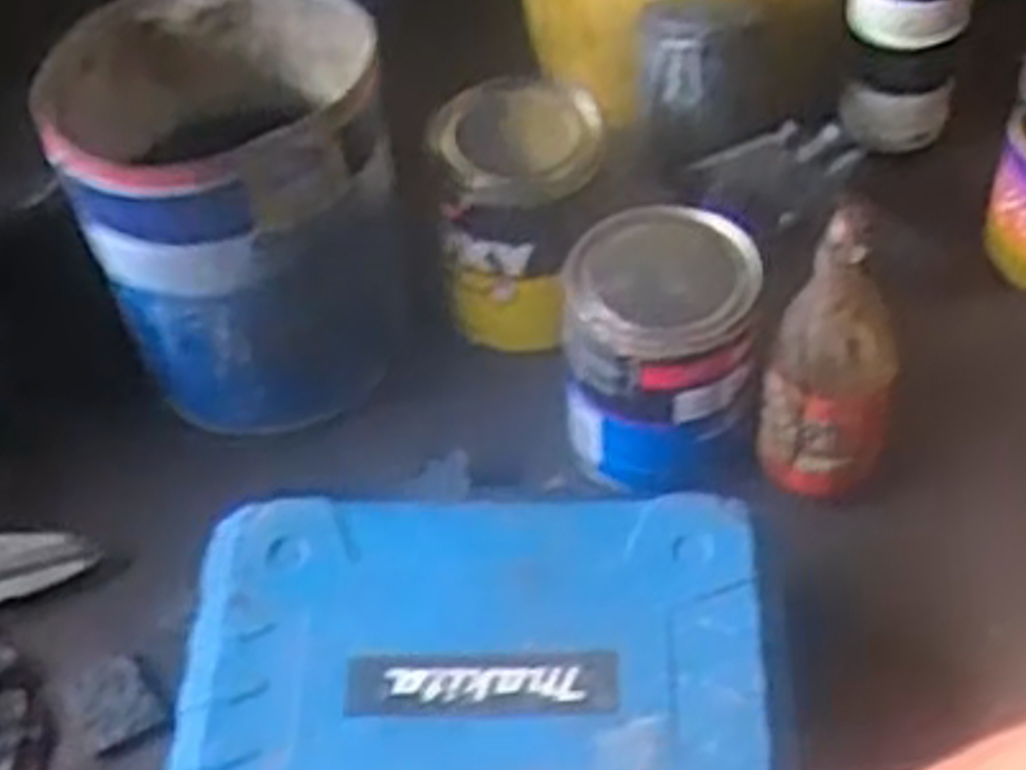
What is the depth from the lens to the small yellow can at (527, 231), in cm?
93.6
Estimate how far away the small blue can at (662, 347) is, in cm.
87.2
